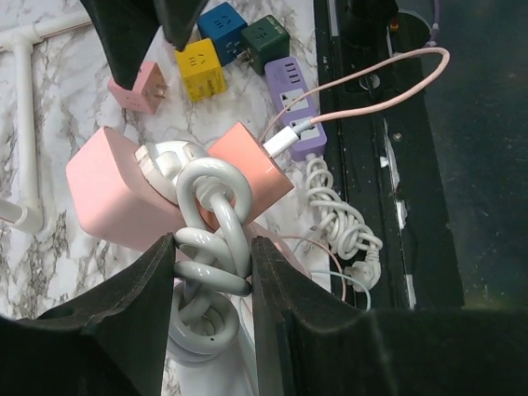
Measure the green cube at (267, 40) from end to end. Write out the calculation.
True span ~ 6.2 cm
Endpoints: (249, 54), (284, 28)
Span in the image = sqrt((284 - 249)**2 + (54 - 28)**2) = 44 px
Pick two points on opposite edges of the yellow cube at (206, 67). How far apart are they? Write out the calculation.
True span ~ 5.9 cm
Endpoints: (181, 76), (220, 63)
Span in the image = sqrt((220 - 181)**2 + (76 - 63)**2) = 41 px
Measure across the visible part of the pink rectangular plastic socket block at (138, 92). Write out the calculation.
True span ~ 8.0 cm
Endpoints: (118, 103), (164, 79)
Span in the image = sqrt((164 - 118)**2 + (103 - 79)**2) = 52 px
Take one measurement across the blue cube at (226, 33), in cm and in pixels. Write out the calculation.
True span ~ 7.7 cm
Endpoints: (210, 10), (239, 52)
Span in the image = sqrt((239 - 210)**2 + (52 - 10)**2) = 51 px
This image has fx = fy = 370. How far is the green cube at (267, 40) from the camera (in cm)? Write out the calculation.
Depth = focal length * true span / span in the image = 370 * 6.2 / 44 = 52.1 cm
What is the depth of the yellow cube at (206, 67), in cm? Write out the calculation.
Depth = focal length * true span / span in the image = 370 * 5.9 / 41 = 53.2 cm
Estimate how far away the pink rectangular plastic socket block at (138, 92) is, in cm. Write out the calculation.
Depth = focal length * true span / span in the image = 370 * 8.0 / 52 = 56.9 cm
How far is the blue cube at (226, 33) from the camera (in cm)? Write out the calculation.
Depth = focal length * true span / span in the image = 370 * 7.7 / 51 = 55.9 cm
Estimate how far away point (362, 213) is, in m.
0.481
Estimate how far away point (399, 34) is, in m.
0.574
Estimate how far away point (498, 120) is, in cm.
50.0
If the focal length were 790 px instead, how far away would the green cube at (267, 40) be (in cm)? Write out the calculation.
Depth = focal length * true span / span in the image = 790 * 6.2 / 44 = 111.3 cm
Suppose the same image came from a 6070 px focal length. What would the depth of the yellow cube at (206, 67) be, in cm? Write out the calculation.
Depth = focal length * true span / span in the image = 6070 * 5.9 / 41 = 873.5 cm
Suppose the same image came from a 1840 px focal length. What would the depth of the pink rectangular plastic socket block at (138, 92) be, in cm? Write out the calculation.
Depth = focal length * true span / span in the image = 1840 * 8.0 / 52 = 283.1 cm
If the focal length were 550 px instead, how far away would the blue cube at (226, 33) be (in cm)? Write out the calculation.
Depth = focal length * true span / span in the image = 550 * 7.7 / 51 = 83.0 cm
